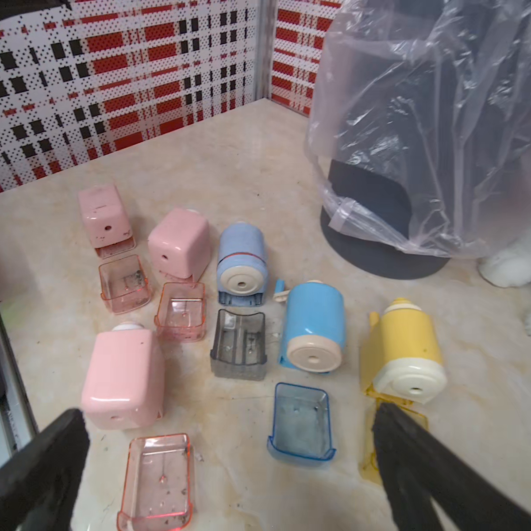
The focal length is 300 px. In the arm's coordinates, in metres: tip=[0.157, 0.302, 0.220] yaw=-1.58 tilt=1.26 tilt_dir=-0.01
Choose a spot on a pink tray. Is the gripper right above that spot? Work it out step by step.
Pink tray: at (157, 478)
Going straight down, the gripper lands at: (227, 527)
Gap right in the image ≈ -0.061 m
Gap up in the image ≈ 0.030 m
Image right, in the arm's axes = (cos(yaw), sin(yaw)) = (cos(-1.58), sin(-1.58)) = (-0.009, -1.000)
Image up, in the arm's axes = (-sin(yaw), cos(yaw)) = (1.000, -0.009)
Move = gap right × image right + gap up × image up = -0.061 × (-0.009, -1.000) + 0.030 × (1.000, -0.009) = (0.031, 0.061) m
Goal = tip + move = (0.157, 0.302) + (0.031, 0.061) = (0.188, 0.363) m
Length of the move = √(0.031² + 0.061²) = 0.068 m
Lined up (within 0.02 m)? 0.068 ≥ 0.02, so no
